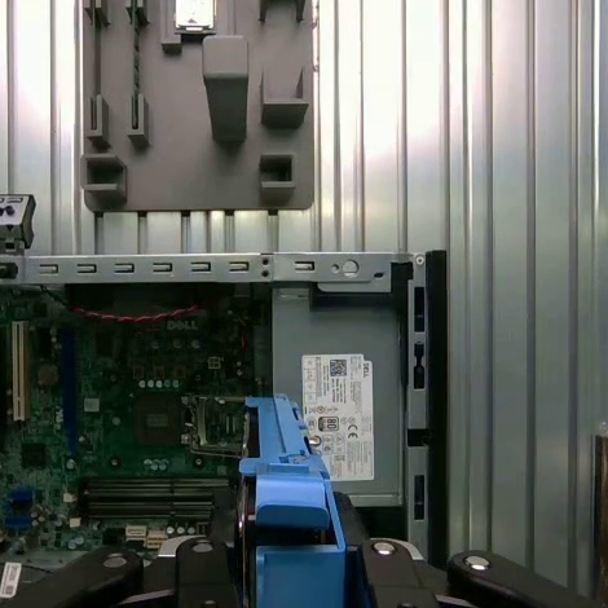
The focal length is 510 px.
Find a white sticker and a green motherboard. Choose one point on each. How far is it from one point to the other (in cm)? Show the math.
White sticker: pixel (338, 380), depth ≈ 31.0 cm
Green motherboard: pixel (113, 421), depth ≈ 44.8 cm
Offset across the image ≈ 18.0 cm
Depth offset = 44.8 − 31.0 = 13.8 cm
Distance = √(offset across the image² + depth offset²) = √(18.0² + 13.8²) = 22.7 cm
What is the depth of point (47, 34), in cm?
46.1
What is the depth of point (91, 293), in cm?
30.9
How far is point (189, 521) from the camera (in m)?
0.447
